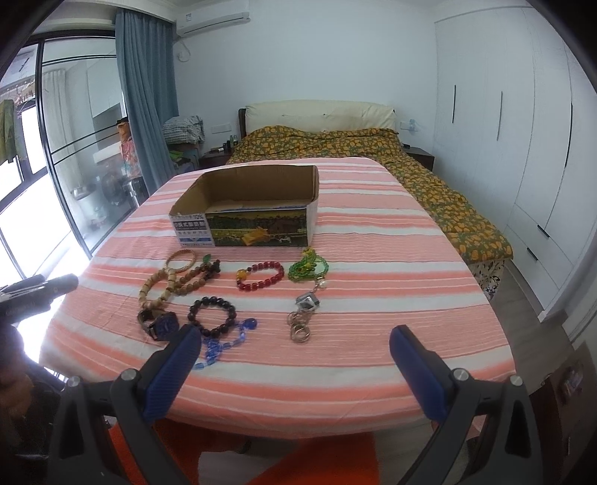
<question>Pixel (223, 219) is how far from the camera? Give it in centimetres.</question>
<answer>39.8 cm</answer>
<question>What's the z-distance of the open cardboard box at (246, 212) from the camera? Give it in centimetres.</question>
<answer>38.4 cm</answer>
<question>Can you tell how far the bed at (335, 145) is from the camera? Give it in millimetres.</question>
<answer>2045 mm</answer>
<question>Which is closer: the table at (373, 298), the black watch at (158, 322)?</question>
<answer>the black watch</answer>
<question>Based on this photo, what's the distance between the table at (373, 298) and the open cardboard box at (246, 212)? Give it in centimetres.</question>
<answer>25.1 cm</answer>
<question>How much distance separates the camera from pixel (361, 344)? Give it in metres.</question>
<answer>0.267 m</answer>
